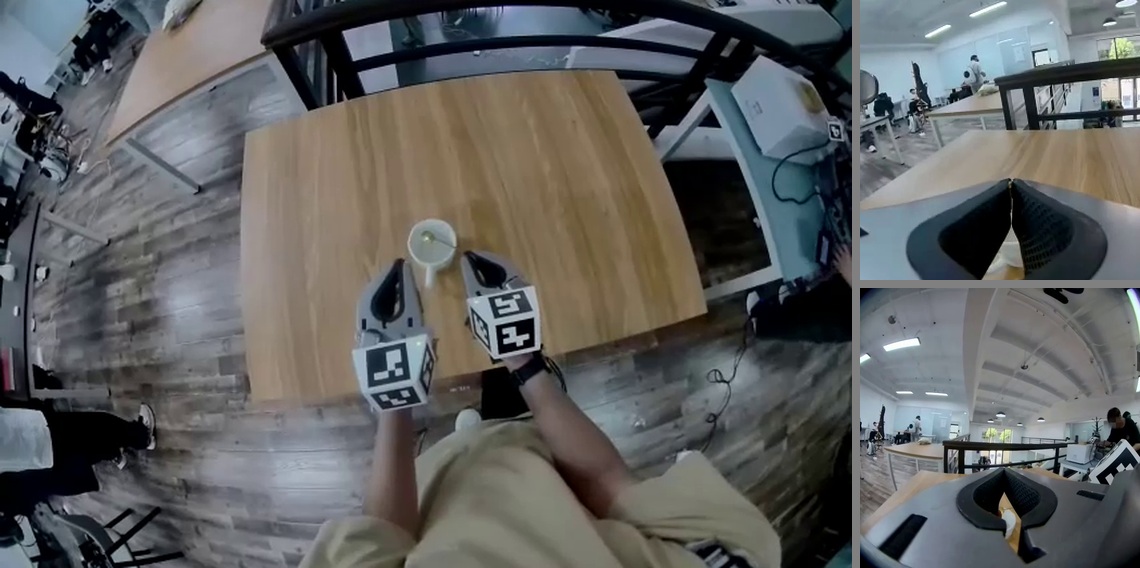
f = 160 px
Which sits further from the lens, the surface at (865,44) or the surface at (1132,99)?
The surface at (1132,99) sits farther back.

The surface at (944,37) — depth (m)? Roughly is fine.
Its depth is about 5.3 m.

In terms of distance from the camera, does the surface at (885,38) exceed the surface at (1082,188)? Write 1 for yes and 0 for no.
1

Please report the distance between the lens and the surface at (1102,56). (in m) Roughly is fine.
The surface at (1102,56) sits about 4.8 m away.

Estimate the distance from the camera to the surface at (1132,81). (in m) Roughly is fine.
Its depth is about 5.1 m.

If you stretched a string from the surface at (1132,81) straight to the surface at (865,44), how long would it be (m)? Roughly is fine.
Straight line: 9.9 m.

